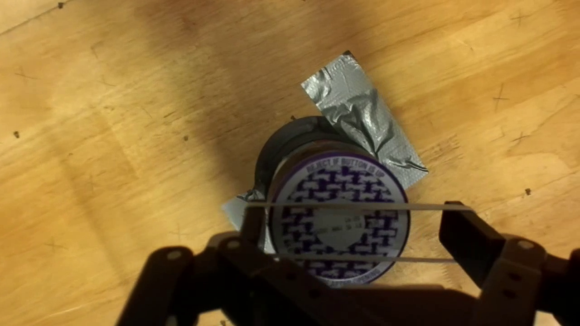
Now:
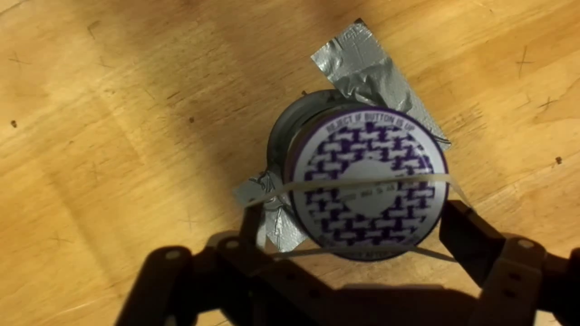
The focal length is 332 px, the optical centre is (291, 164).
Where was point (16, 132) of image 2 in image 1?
[18, 143]
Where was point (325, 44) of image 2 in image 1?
[315, 73]
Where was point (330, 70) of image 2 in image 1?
[318, 98]
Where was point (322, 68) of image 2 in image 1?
[311, 95]
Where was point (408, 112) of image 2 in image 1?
[390, 140]
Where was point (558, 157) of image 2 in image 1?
[528, 189]
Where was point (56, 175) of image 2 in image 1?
[54, 185]
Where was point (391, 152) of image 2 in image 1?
[362, 194]
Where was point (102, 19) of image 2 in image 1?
[105, 40]
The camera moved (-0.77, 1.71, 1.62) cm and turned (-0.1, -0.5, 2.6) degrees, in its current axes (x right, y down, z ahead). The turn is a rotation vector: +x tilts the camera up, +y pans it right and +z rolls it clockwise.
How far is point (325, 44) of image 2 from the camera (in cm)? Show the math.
Match in image 1: (315, 73)
Lens distortion: small
Corrected for the turn = (315, 73) rotated by (0.1, 0.5, -2.6) degrees = (314, 71)
Disparity in y = 71 - 44 = 27 px
Pixels from centre = 71 - 164 = -93 px
Depth = (focal length * move down - pixels from centre * move ahead) / disparity = (332 * 1.71 - (-93) * 1.62) / 27 = (567.72 - (-150.66)) / 27 = 718.38 / 27 = 26.6 cm
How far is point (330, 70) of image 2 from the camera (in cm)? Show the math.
Match in image 1: (318, 98)
Lens distortion: small
Corrected for the turn = (318, 98) rotated by (0.1, 0.5, -2.6) degrees = (318, 96)
Disparity in y = 96 - 70 = 26 px
Pixels from centre = 96 - 164 = -68 px
Depth = (focal length * move down - pixels from centre * move ahead) / disparity = (332 * 1.71 - (-68) * 1.62) / 26 = (567.72 - (-110.16)) / 26 = 677.88 / 26 = 26.1 cm
